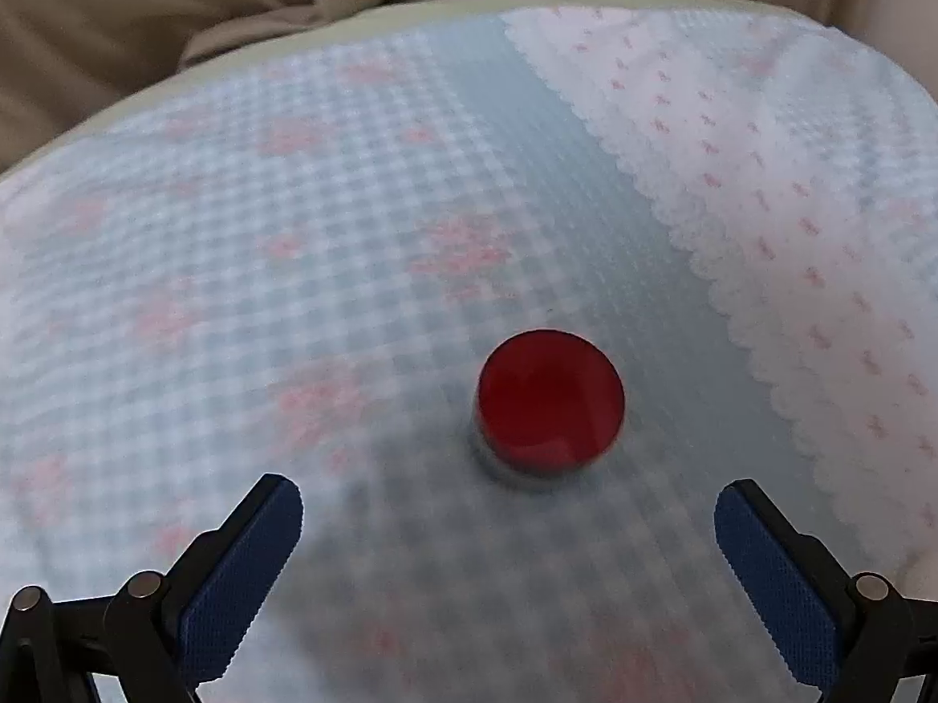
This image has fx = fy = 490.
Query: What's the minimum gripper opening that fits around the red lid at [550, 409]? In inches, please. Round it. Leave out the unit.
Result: 2
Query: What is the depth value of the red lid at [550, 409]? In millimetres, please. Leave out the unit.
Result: 172
